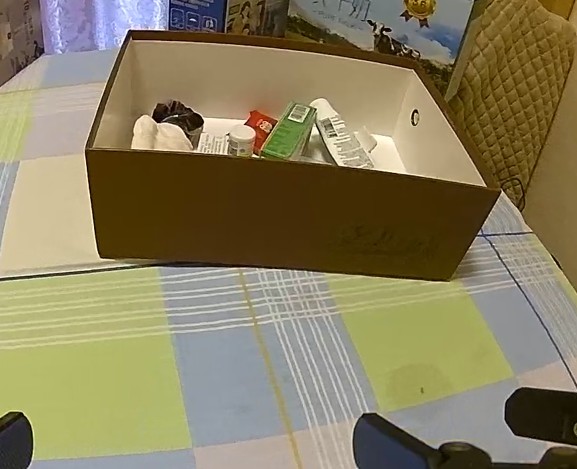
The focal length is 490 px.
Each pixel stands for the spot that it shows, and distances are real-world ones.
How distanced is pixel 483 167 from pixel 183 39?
34.5 cm

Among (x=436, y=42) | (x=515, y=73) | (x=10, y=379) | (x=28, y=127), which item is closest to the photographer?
(x=10, y=379)

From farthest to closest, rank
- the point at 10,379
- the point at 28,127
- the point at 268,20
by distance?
the point at 268,20
the point at 28,127
the point at 10,379

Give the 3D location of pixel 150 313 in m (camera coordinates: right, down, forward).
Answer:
(-0.112, 0.064, 0.387)

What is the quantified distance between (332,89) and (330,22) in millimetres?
195

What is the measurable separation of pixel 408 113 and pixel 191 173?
342mm

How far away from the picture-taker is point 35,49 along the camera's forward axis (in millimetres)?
653

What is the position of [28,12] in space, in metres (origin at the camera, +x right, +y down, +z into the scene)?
(-0.359, -0.343, 0.604)

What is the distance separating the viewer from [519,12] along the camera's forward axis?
2.740 ft

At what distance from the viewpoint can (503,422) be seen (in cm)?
37.3

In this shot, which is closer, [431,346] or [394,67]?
[431,346]

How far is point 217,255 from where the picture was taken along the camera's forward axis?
1.401ft

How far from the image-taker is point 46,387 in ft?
1.041

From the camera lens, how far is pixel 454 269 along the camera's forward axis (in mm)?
472

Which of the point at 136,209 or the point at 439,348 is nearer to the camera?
the point at 136,209

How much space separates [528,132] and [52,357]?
3.471 ft

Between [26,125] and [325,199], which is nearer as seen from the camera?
[325,199]

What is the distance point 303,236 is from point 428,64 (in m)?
0.404

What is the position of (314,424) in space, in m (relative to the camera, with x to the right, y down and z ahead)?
(0.022, 0.137, 0.343)

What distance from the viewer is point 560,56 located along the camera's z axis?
3.012 feet

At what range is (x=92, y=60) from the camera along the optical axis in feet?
2.233

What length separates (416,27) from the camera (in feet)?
2.127

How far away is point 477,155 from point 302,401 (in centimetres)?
28.0
